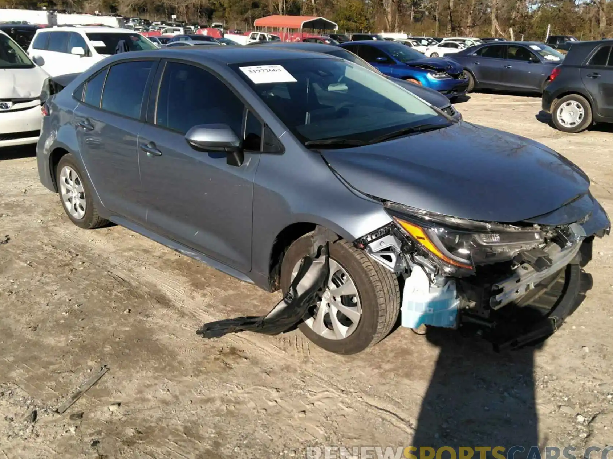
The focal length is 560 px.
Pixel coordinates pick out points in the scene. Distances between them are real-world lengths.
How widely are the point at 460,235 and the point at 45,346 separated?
2626mm

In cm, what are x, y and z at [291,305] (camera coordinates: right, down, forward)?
(-9, 45, 332)

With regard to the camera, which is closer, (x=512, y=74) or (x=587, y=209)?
(x=587, y=209)

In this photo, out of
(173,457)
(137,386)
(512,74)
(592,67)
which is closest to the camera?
(173,457)

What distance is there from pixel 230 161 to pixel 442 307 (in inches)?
62.1

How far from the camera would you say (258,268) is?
141 inches

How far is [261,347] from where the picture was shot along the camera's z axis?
3517 millimetres

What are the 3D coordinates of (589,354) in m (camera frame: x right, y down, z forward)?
(1.67, 0.74, 3.31)

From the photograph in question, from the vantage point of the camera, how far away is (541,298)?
11.1ft

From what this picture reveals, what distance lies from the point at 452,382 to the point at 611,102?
26.9 feet

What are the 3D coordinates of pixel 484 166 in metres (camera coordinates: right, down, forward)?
(1.05, -0.37, 3.28)

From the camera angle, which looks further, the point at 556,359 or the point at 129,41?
the point at 129,41

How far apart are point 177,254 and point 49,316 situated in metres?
1.26

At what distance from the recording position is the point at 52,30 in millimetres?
13332

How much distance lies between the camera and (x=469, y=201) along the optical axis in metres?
2.92

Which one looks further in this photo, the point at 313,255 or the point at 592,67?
the point at 592,67

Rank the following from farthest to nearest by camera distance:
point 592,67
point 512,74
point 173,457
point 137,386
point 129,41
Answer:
point 512,74, point 129,41, point 592,67, point 137,386, point 173,457

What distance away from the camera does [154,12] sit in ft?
248

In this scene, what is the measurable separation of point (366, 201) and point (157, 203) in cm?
186

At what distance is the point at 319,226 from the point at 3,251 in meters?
3.30

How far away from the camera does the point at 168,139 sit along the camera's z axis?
401 centimetres

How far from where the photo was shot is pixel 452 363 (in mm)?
3275

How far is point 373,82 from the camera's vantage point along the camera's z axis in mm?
4494
